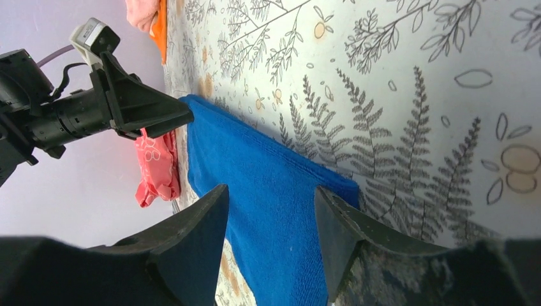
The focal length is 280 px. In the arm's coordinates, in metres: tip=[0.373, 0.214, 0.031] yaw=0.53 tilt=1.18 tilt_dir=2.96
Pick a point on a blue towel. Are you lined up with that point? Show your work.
Blue towel: pixel (273, 178)
Going straight down, the gripper lands at: (309, 181)
Error right in the image ≈ -0.042 m
Error up in the image ≈ -0.011 m
Image right, in the arm's axes = (cos(yaw), sin(yaw)) = (cos(0.53), sin(0.53)) = (0.863, 0.506)
Image up, in the arm's axes = (-sin(yaw), cos(yaw)) = (-0.506, 0.863)
Move = error right × image right + error up × image up = -0.042 × (0.863, 0.506) + (-0.011) × (-0.506, 0.863) = (-0.031, -0.031) m
New position = tip + move = (0.373, 0.214) + (-0.031, -0.031) = (0.342, 0.183) m
Distance to move = √((-0.031)² + (-0.031)²) = 0.044 m
Lined up (within 0.02 m)? 0.044 ≥ 0.02, so no
